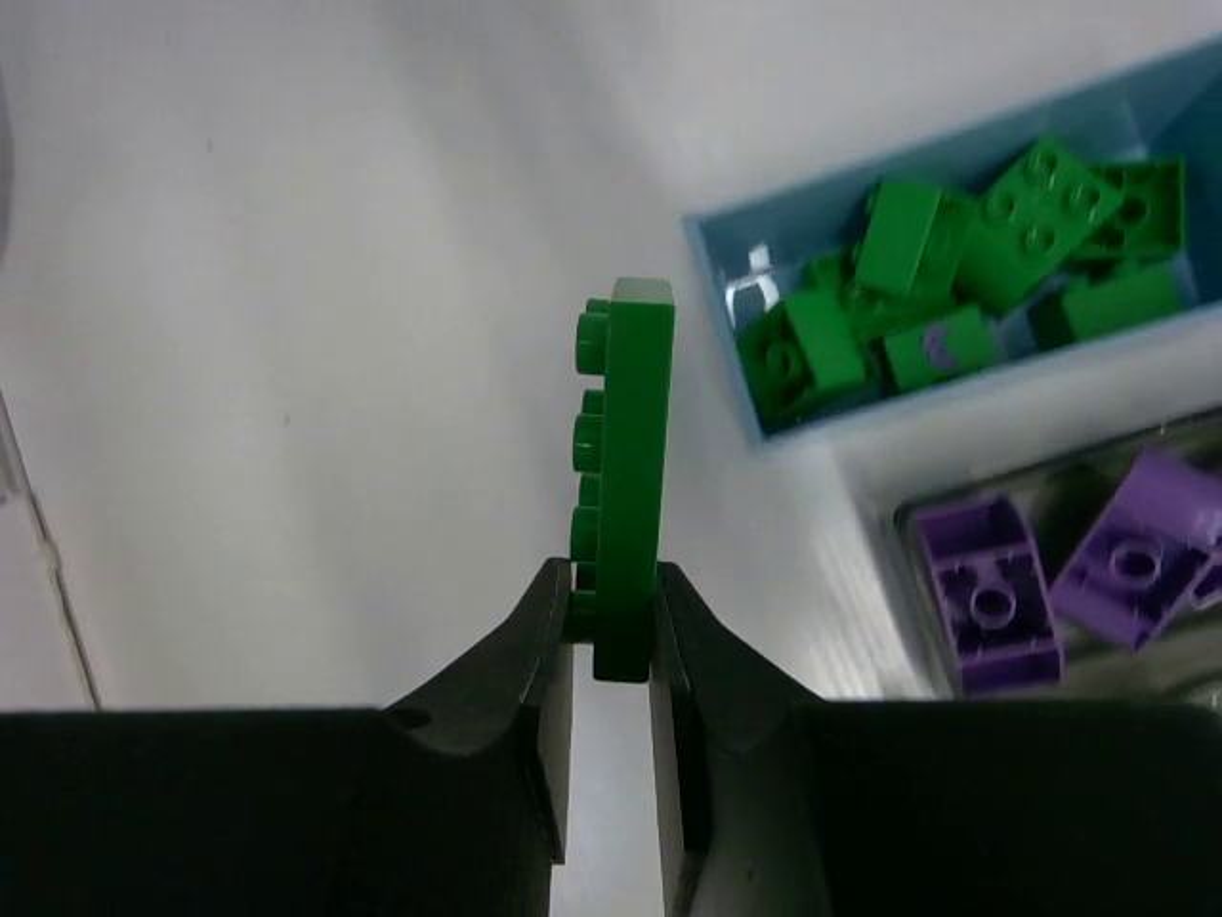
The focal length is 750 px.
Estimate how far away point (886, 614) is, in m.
0.28
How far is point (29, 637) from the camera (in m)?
0.34
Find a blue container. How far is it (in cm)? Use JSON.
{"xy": [1159, 109], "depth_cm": 23.1}
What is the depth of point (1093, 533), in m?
0.23
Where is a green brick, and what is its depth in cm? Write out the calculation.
Pixel: (951, 344)
Endpoints: (888, 366), (989, 332)
Apparent size = √((989 - 888)² + (366 - 332)²) = 107 px
Physical size ≈ 3.4 cm
Depth = focal length · physical size / apparent size = 750 · 3.4 / 107 = 23.8 cm
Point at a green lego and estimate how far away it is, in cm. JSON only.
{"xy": [625, 335], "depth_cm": 11.0}
